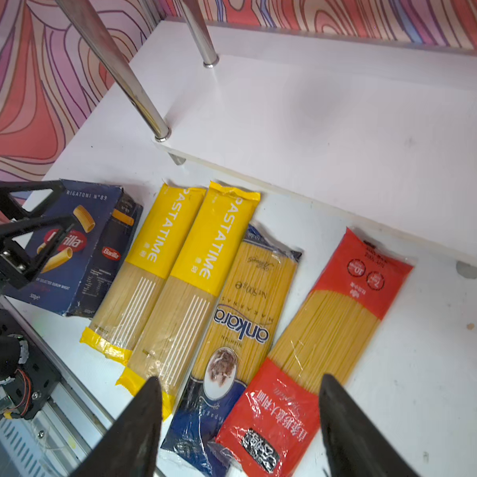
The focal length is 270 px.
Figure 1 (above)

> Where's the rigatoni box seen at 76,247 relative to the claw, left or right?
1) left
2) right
1
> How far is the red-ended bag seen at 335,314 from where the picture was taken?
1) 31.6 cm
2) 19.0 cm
1
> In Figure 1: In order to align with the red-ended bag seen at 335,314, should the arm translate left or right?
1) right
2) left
1
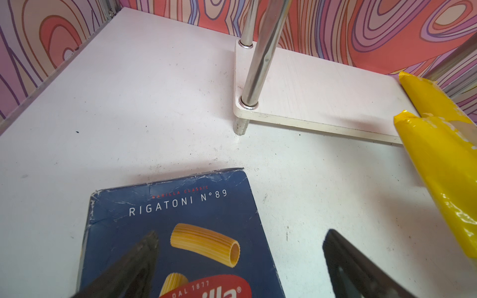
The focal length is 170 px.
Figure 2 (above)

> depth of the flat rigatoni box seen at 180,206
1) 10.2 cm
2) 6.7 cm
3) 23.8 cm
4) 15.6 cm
4
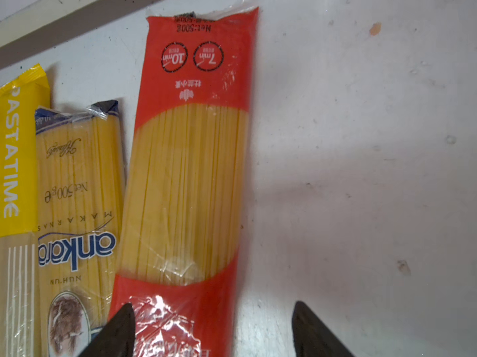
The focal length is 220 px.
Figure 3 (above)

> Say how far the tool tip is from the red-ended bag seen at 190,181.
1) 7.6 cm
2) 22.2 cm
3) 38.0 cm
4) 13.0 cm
1
